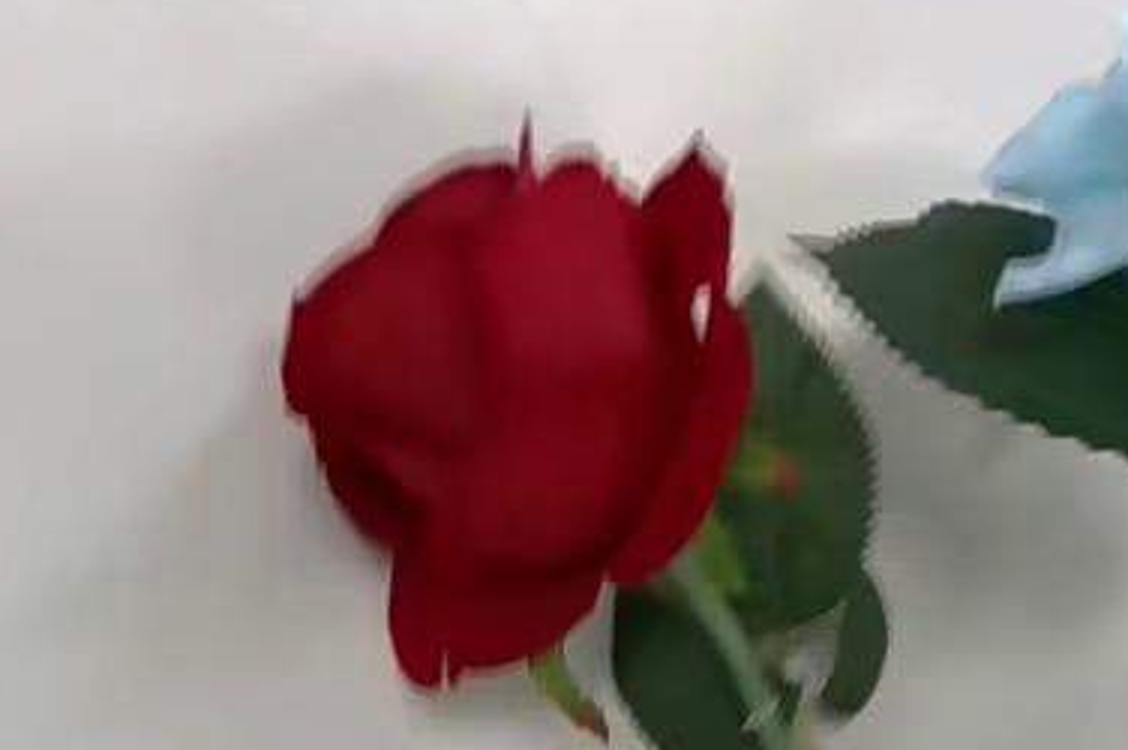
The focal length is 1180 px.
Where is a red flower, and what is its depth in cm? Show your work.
Pixel: (514, 397)
Edges: (452, 168), (629, 582)
Size in the image = √((629 − 452)² + (582 − 168)²) = 450 px
Physical size ≈ 7.0 cm
Depth = focal length × physical size / size in the image = 1180 × 7.0 / 450 = 18.4 cm
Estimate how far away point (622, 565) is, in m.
0.180
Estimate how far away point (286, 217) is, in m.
0.226
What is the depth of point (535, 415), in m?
0.170
